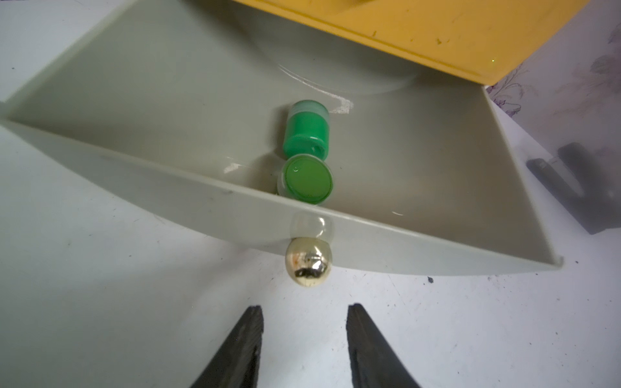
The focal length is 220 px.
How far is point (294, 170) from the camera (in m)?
0.127
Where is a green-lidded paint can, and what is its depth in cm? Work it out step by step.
Pixel: (307, 132)
Endpoints: (286, 128), (328, 130)
Span in pixels = sqrt((328 - 286)^2 + (130 - 128)^2) = 42 px
True span ≈ 3.1 cm
Distance = focal length * true span / span in pixels = 220 * 3.1 / 42 = 16.2 cm
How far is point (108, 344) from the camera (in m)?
0.116
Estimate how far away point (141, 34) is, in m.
0.101
